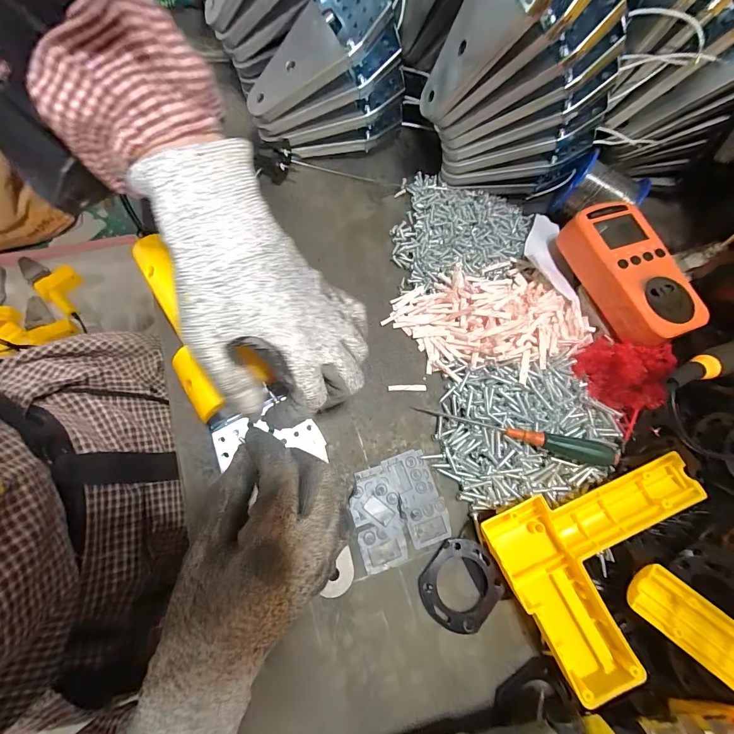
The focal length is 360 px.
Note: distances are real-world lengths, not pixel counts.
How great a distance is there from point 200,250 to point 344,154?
0.822 feet

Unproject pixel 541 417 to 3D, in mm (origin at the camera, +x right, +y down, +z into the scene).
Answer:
(140, 40, 284)

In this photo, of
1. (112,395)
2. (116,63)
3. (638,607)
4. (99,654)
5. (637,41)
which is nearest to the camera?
(116,63)

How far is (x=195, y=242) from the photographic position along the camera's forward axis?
0.581ft

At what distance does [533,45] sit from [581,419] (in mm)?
268

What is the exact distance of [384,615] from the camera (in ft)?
0.817

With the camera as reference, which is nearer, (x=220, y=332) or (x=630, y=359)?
(x=220, y=332)

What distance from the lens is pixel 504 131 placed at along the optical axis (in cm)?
30.8

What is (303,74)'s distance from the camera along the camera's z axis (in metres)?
0.298

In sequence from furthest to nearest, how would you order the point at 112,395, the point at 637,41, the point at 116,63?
1. the point at 112,395
2. the point at 637,41
3. the point at 116,63

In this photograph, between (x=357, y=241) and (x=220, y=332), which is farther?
(x=357, y=241)

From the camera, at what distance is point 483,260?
33.0 centimetres

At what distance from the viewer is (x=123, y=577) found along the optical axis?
33.2 cm

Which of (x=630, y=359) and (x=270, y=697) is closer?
(x=270, y=697)

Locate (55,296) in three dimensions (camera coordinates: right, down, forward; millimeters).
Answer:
(-912, -206, 1040)

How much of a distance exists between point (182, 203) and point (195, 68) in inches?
2.35

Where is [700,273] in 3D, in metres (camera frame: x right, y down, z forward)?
(0.308, -0.086, 0.328)

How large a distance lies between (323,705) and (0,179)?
1277mm

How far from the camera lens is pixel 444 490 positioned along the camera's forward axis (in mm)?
282

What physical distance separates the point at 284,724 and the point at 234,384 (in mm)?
221

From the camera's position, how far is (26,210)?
0.987 m

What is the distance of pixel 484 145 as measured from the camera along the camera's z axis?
32.2 cm

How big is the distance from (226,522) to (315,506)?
1.95 inches
